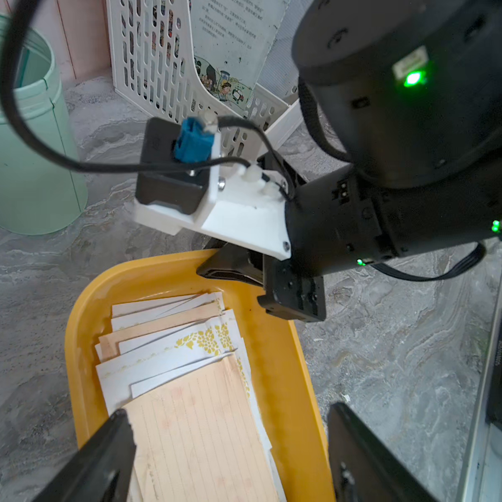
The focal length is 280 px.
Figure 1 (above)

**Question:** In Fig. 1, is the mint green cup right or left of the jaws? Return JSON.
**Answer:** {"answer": "left"}

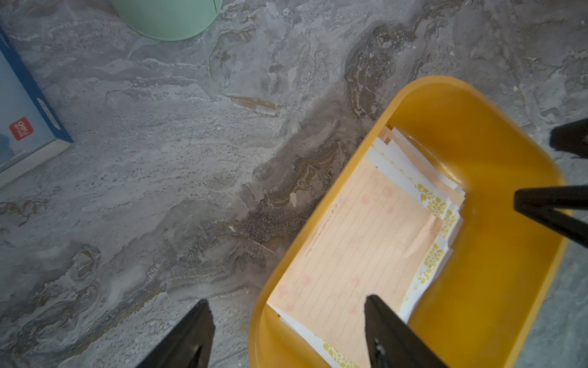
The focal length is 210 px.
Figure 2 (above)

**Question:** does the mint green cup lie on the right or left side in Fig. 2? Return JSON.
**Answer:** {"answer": "left"}

